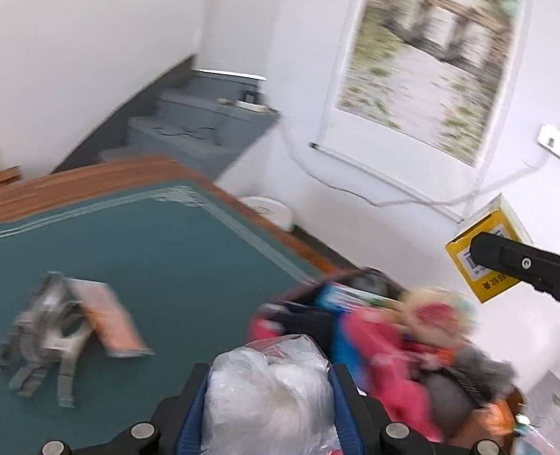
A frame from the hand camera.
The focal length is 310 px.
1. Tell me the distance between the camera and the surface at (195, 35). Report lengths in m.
1.86 m
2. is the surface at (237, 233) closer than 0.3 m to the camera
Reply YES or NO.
NO
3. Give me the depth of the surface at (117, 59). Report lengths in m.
1.56 m
